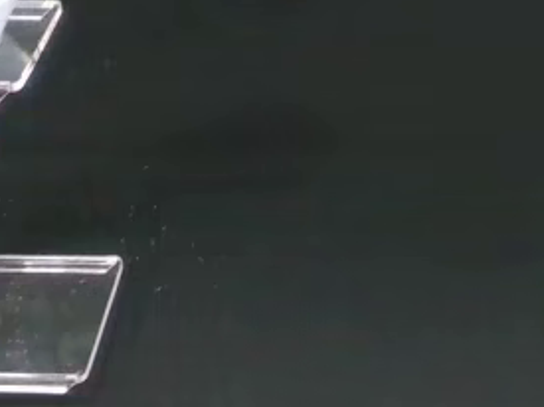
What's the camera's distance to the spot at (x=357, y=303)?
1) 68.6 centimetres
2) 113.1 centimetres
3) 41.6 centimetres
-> 1
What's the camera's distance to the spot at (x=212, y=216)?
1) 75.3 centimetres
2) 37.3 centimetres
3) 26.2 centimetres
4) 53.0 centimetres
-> 1
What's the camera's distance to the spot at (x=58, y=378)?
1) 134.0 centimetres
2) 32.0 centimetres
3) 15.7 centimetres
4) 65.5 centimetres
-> 4
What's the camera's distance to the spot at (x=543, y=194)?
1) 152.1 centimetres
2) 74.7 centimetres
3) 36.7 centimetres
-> 2
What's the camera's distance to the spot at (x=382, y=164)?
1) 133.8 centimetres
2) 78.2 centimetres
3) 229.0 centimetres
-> 2
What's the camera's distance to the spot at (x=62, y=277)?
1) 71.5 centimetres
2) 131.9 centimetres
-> 1
